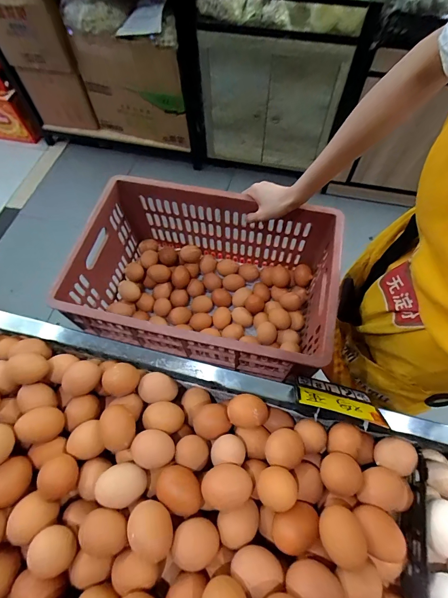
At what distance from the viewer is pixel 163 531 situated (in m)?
0.310

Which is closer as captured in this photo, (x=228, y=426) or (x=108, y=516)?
(x=108, y=516)

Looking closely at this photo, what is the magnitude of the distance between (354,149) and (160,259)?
1.528 ft

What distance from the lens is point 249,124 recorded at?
1.418m

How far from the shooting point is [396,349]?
0.456 meters

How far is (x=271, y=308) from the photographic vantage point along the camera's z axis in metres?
0.689

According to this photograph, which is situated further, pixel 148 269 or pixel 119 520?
pixel 148 269

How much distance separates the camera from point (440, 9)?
929 mm

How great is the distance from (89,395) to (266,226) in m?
0.448

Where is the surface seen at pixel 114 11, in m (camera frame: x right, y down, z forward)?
(-0.462, -1.214, 1.309)

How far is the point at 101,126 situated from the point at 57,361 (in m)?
1.728

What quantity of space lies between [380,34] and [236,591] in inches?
59.22

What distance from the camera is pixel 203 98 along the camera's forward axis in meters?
1.367

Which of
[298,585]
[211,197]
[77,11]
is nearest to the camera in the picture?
[298,585]

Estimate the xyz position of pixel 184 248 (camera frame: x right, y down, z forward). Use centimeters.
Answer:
(-9.4, -12.2, 74.3)

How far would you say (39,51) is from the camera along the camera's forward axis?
1548mm

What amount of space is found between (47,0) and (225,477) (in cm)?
195.1

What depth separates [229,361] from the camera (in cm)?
58.6

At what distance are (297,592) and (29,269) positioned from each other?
5.634 feet

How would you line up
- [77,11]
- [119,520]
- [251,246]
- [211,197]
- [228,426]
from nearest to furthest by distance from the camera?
1. [119,520]
2. [228,426]
3. [211,197]
4. [251,246]
5. [77,11]

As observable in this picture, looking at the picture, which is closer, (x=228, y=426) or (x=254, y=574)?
(x=254, y=574)

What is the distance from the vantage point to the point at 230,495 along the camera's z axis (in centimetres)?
33.7

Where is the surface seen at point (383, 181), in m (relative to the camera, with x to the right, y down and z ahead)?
(0.721, -0.528, 1.399)
